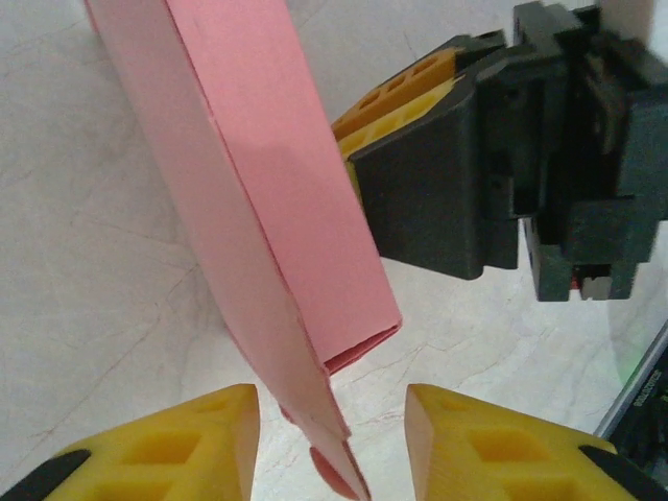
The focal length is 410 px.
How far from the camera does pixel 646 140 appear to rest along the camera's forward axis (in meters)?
0.08

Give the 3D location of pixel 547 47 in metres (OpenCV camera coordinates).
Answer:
(0.055, -0.051, 0.102)

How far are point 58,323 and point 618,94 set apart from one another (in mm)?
205

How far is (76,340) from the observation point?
0.17 metres

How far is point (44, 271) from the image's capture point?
171 millimetres

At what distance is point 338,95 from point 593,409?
0.31m

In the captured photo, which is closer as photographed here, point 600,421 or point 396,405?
point 396,405

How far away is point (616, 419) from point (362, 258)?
344 mm

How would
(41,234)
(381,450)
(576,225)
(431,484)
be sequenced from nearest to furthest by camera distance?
(431,484) → (576,225) → (41,234) → (381,450)

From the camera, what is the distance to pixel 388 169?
0.382 feet

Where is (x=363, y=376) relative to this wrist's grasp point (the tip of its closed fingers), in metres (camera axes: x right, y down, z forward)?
(0.020, 0.036, 0.141)

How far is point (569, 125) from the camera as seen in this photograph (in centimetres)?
10.2

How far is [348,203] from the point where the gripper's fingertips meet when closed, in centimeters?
4.9

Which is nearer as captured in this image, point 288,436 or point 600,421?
point 288,436

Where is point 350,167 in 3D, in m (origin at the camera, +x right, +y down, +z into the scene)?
(0.006, -0.025, 0.120)

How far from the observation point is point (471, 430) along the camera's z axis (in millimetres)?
69

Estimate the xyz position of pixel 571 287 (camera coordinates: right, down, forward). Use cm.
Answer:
(7.1, 1.0, 11.9)

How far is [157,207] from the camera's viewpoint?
192mm

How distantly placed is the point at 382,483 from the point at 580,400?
7.30 inches

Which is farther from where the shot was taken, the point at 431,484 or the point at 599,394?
the point at 599,394

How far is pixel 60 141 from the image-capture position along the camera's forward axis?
17.7 cm

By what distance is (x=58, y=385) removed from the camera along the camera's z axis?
17.0cm

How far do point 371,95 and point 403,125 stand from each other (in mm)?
52

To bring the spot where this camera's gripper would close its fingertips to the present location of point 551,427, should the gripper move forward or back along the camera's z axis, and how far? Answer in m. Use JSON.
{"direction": "back", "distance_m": 0.024}

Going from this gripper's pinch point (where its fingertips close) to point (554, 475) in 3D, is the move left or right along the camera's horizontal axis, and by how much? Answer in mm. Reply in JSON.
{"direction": "right", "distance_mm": 31}

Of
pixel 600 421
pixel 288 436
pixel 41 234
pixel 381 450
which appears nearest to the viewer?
pixel 41 234

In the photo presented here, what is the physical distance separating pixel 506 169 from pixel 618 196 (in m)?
0.03
